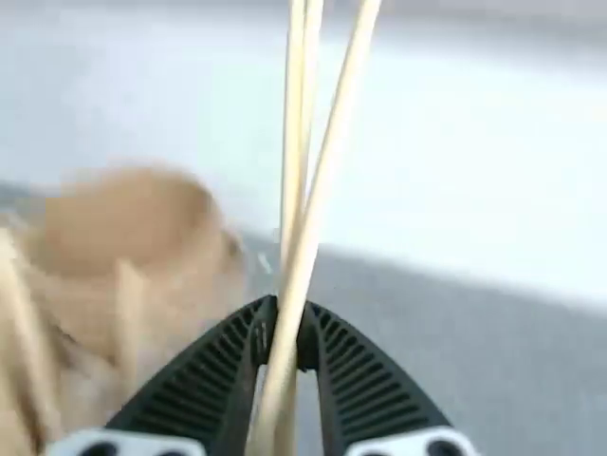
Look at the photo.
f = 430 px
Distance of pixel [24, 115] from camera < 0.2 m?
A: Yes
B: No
B

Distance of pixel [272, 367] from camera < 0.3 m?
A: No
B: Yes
B

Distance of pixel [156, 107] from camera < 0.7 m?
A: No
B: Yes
B

